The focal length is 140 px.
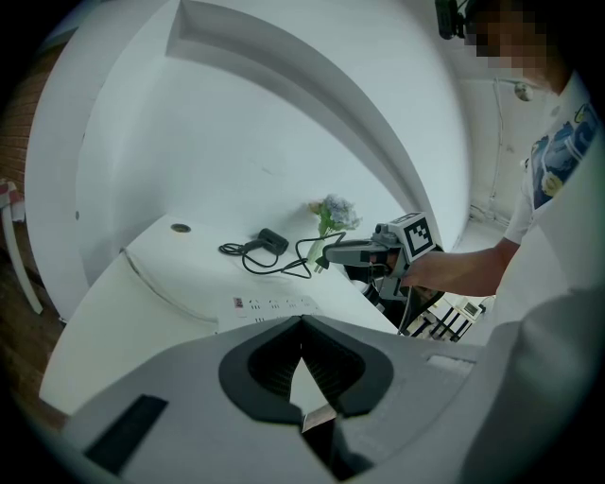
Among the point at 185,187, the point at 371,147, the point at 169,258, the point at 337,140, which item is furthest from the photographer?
the point at 371,147

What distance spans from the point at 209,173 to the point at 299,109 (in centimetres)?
44.2

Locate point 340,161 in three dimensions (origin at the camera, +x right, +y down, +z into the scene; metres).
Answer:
(0.189, -0.404, 0.647)

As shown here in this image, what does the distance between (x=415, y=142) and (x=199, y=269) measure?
45.51 inches

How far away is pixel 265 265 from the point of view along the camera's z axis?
47.0cm

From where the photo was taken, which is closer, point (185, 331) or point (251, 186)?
point (185, 331)

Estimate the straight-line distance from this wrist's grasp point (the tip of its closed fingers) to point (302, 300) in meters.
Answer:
0.243

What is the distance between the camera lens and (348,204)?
52.3 cm

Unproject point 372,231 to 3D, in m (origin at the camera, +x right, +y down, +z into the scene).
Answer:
(0.518, -0.078, 0.993)

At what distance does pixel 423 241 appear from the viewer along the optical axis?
0.205 m

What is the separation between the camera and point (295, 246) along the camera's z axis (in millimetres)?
744

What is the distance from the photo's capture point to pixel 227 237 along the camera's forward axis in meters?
0.511

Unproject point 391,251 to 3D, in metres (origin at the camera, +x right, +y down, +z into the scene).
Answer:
(0.153, 0.018, 0.222)

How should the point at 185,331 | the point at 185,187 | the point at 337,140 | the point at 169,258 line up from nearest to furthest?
1. the point at 185,331
2. the point at 169,258
3. the point at 185,187
4. the point at 337,140

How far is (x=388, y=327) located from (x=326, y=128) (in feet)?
2.815

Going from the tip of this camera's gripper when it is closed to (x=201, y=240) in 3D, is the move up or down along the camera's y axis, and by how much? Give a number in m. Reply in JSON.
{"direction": "up", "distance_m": 0.057}

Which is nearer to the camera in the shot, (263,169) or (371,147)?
(263,169)

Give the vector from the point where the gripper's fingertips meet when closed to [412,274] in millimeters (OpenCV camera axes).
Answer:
(201, 9, 119)

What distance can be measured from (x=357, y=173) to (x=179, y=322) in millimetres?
908

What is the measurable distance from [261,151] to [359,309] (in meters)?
0.699

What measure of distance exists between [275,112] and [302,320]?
66.5 cm

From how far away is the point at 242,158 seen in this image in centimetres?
47.1

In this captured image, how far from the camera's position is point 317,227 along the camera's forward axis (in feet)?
2.489

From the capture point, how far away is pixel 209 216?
50.7 cm

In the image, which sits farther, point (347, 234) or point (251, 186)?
point (347, 234)

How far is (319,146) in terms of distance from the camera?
0.574 metres

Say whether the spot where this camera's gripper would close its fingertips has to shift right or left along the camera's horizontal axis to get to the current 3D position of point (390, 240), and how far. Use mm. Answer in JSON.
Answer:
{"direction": "right", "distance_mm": 148}
